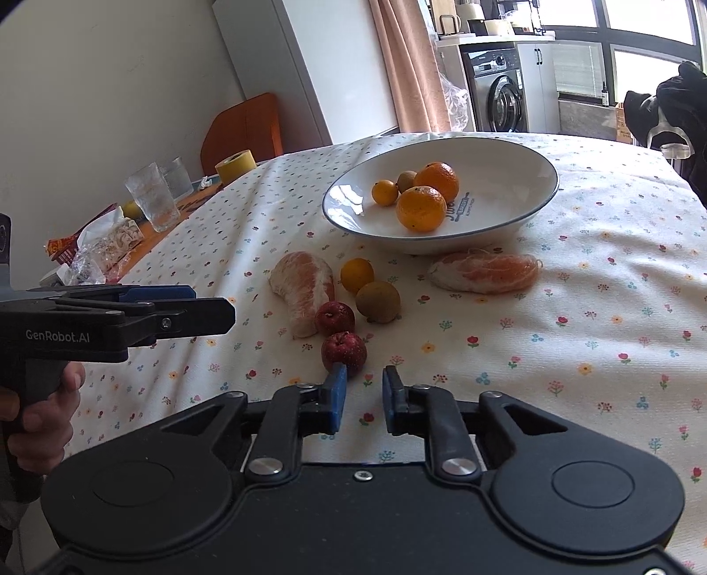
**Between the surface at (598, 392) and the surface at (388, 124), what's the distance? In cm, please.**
about 124.7 centimeters

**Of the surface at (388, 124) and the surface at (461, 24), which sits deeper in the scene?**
the surface at (461, 24)

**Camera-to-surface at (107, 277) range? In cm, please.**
about 45.2 centimeters

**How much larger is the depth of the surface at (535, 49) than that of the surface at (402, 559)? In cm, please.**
about 152.7 centimeters

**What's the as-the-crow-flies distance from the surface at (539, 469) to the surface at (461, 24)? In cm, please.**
about 219.5 centimeters

